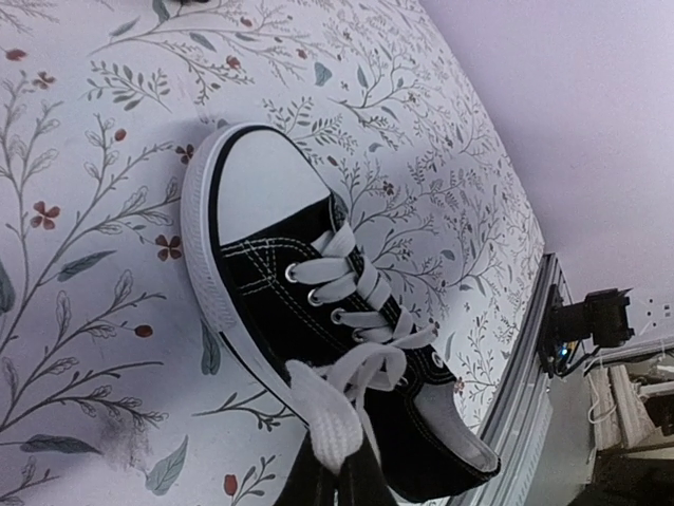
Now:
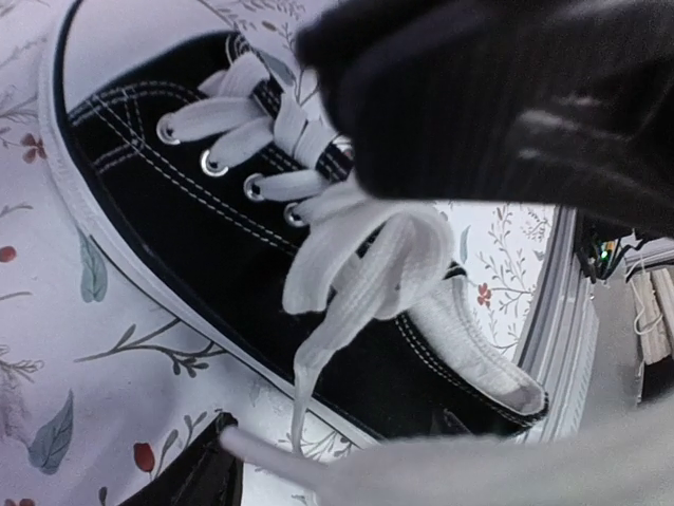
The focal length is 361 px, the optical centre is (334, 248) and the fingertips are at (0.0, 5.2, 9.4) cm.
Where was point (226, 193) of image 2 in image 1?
[320, 317]
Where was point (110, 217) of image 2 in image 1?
[247, 325]
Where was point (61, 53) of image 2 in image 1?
[215, 195]
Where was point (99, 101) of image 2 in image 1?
[249, 246]
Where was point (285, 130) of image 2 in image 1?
[365, 284]
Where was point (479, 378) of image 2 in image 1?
[455, 446]
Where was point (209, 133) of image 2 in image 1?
[320, 281]
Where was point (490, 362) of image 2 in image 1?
[463, 436]
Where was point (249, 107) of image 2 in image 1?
[344, 265]
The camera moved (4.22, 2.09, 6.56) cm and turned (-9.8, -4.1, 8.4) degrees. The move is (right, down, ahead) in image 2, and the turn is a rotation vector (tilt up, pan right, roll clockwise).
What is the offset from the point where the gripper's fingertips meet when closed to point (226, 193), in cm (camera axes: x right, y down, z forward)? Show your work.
Same point in image 1: (320, 317)
Lens distortion: small
Corrected for the turn = (320, 317) rotated by (9.8, 4.1, -8.4) degrees = (351, 254)
Shift in x = 351 - 226 = 125 px
Pixels from centre = 351 - 334 = 17 px
Depth = (focal length * move right - pixels from centre * move ahead) / shift = (361 * 4.22 - 17 * 6.56) / 125 = (1523.42 - 111.52) / 125 = 1411.9 / 125 = 11.3 cm
Right of the camera = (x - centre x) * depth / focal length = (226 - 334) * 11.3 / 361 = -3.4 cm
Down from the camera = (y - centre y) * depth / focal length = (193 - 248) * 11.3 / 361 = -1.7 cm
Offset = (right, down, depth) - fingertips = (-3.4, -1.7, 11.3) - (0.0, 5.2, 9.4) = (-3.4, -6.9, 1.9) cm
Between the fingers? no
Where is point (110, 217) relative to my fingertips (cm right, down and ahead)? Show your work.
Same point in image 1: (247, 325)
Lens distortion: too large to triangulate
Estimated depth ≈ 9.2 cm
Right of the camera ≈ -6.6 cm
Down from the camera ≈ -0.9 cm
Offset = (right, down, depth) - fingertips = (-6.6, -0.9, 9.2) - (0.0, 5.2, 9.4) = (-6.6, -6.1, -0.2) cm
Between the fingers? no
